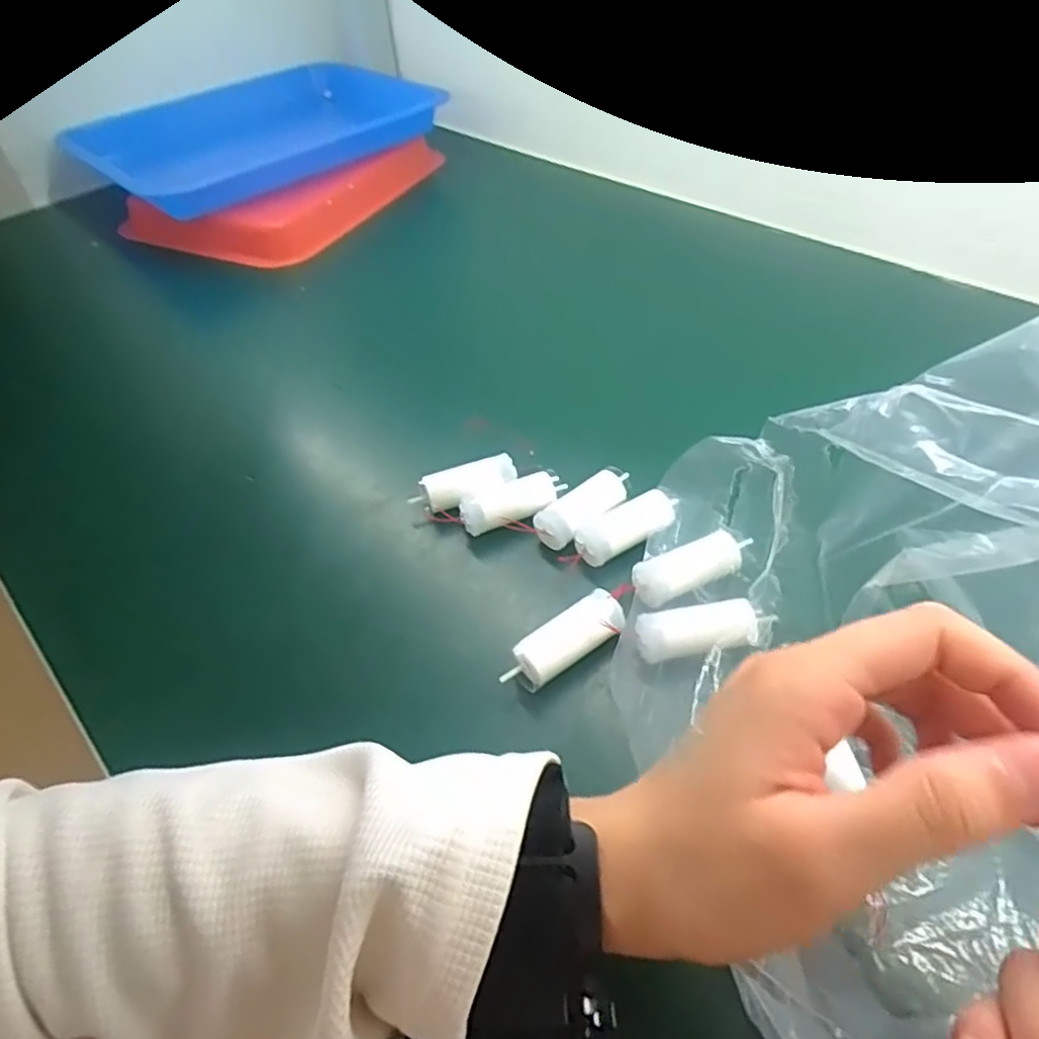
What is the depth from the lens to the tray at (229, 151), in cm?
74.2
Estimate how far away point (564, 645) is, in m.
0.286
